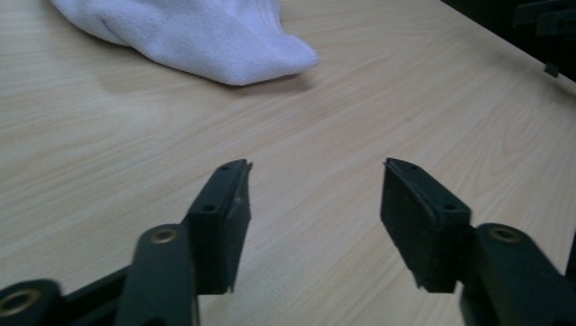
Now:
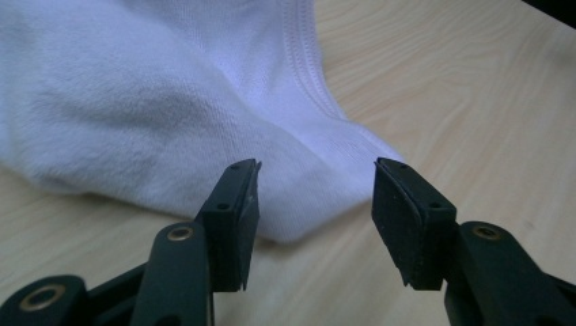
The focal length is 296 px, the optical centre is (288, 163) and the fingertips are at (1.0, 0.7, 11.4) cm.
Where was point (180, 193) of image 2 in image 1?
[173, 48]
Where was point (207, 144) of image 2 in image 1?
[192, 19]
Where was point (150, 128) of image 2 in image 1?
[159, 7]
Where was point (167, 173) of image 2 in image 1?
[166, 37]
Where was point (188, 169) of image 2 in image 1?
[179, 32]
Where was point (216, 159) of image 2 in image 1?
[196, 28]
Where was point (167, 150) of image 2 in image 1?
[168, 23]
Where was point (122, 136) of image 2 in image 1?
[143, 7]
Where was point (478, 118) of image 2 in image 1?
[393, 65]
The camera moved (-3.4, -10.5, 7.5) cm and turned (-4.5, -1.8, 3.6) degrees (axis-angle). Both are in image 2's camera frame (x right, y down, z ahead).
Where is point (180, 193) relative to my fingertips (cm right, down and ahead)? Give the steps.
Match in image 1: (173, 48)
Lens distortion: small
Corrected for the turn = (173, 48) rotated by (4.5, 1.8, -3.6) degrees = (172, 29)
Disparity in y = 29 - 193 = -164 px
Pixels from centre = 29 - 163 = -134 px
Depth = (focal length * move down - pixels from centre * move ahead) / disparity = (296 * (-10.5) - (-134) * 7.5) / (-164) = (-3108 - (-1005)) / (-164) = -2103 / (-164) = 12.8 cm
Right of the camera = (x - centre x) * depth / focal length = (180 - 288) * 12.8 / 296 = -4.7 cm
Down from the camera = (y - centre y) * depth / focal length = (193 - 163) * 12.8 / 296 = 1.3 cm
From the fingertips = (right, down, depth) - fingertips = (-4.7, 1.3, 12.8) - (1.0, 0.7, 11.4) = (-5.7, 0.6, 1.4) cm
Would closing now pinch that exact spot? no
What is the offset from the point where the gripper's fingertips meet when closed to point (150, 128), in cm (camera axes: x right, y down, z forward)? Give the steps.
Match in image 1: (159, 7)
Lens distortion: small
Corrected for the turn = (159, 7) rotated by (4.5, 1.8, -3.6) degrees = (154, -13)
Disparity in y = -13 - 128 = -141 px
Pixels from centre = -13 - 163 = -176 px
Depth = (focal length * move down - pixels from centre * move ahead) / disparity = (296 * (-10.5) - (-176) * 7.5) / (-141) = (-3108 - (-1320)) / (-141) = -1788 / (-141) = 12.7 cm
Right of the camera = (x - centre x) * depth / focal length = (150 - 288) * 12.7 / 296 = -5.9 cm
Down from the camera = (y - centre y) * depth / focal length = (128 - 163) * 12.7 / 296 = -1.5 cm
From the fingertips = (right, down, depth) - fingertips = (-5.9, -1.5, 12.7) - (1.0, 0.7, 11.4) = (-6.9, -2.2, 1.3) cm
Would closing now pinch that exact spot? no
